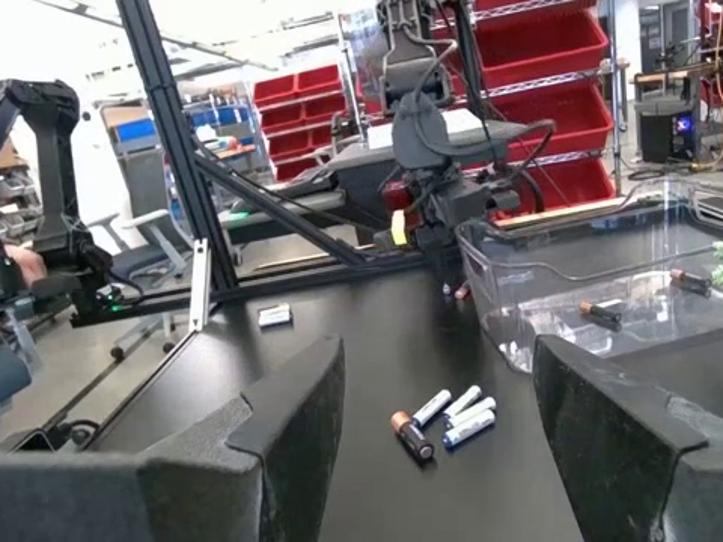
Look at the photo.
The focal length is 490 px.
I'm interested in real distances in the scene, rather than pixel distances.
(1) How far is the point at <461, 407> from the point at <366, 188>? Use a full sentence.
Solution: The vector from the point at <461, 407> to the point at <366, 188> has a length of 649 millimetres.
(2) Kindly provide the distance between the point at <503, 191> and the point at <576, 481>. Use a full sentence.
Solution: The 3D distance between the point at <503, 191> and the point at <576, 481> comes to 520 millimetres.
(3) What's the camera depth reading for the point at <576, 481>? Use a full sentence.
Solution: From where the picture was taken, the point at <576, 481> is about 84 millimetres away.
